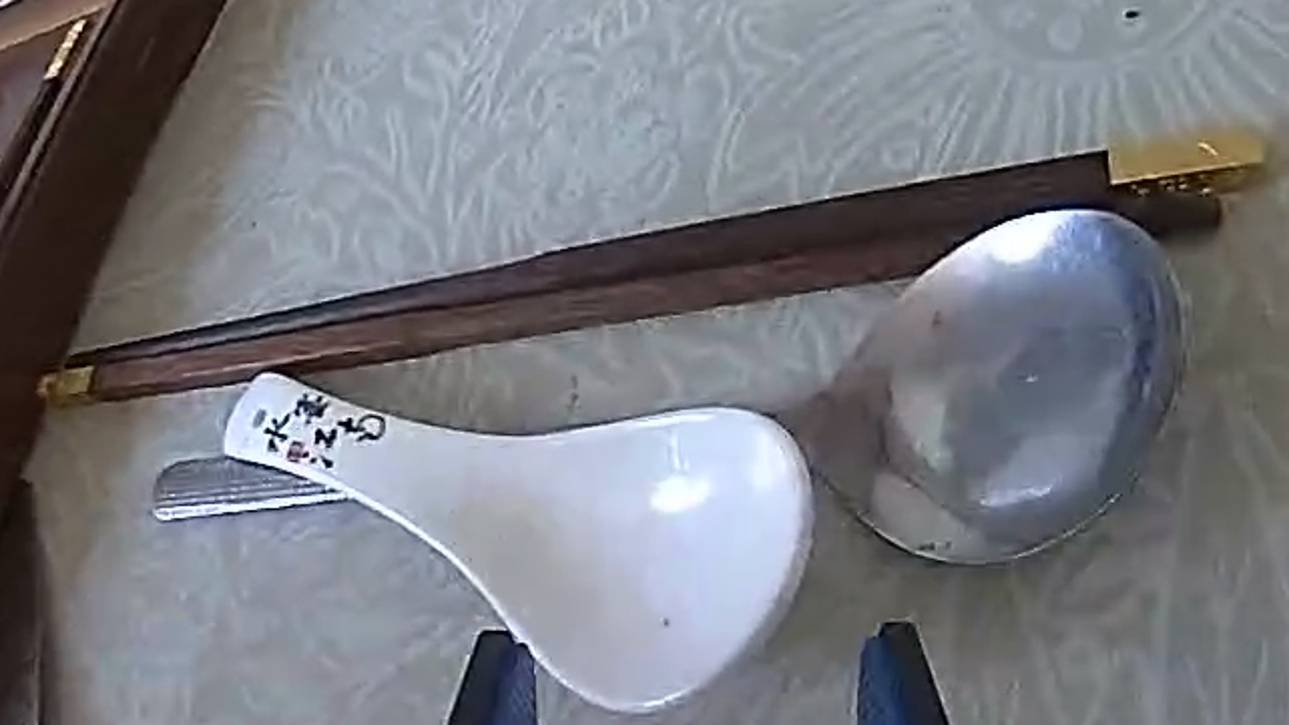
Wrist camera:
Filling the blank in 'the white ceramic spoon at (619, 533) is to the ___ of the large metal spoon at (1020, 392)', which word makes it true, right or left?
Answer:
Left.
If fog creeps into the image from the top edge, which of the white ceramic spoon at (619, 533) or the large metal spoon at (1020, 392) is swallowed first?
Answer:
The large metal spoon.
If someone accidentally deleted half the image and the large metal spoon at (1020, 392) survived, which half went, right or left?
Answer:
Left.
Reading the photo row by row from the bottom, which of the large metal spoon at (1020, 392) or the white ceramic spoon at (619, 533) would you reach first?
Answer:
The white ceramic spoon.
